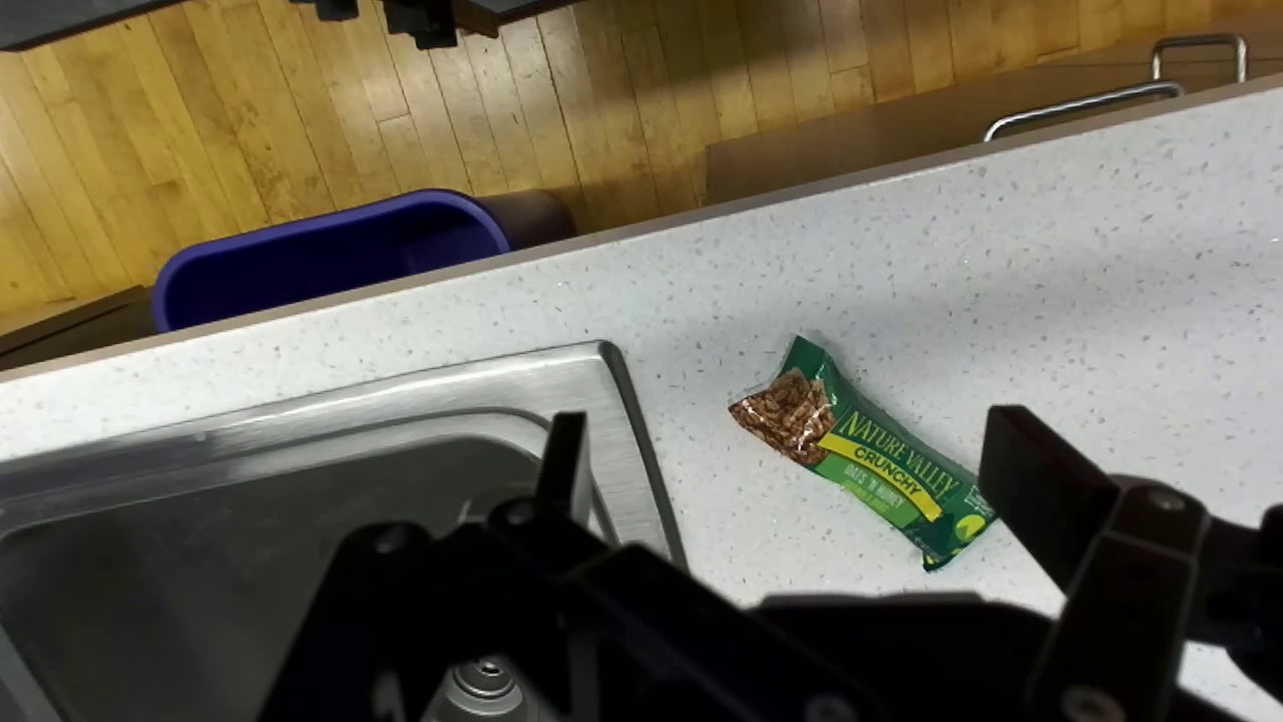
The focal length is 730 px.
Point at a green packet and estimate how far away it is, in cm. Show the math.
Position in the image: (822, 424)
Edge pixels: (774, 380), (969, 543)
Size in the image = sqrt((969 - 774)**2 + (543 - 380)**2) = 254 px
Actual size ~ 11.9 cm
Distance from the camera = focal length * actual size / size in the image = 730 * 11.9 / 254 = 34.2 cm
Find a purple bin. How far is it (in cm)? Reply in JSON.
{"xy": [269, 262], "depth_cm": 77.2}
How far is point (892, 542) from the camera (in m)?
0.367
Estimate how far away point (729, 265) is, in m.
0.324
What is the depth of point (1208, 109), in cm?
28.9
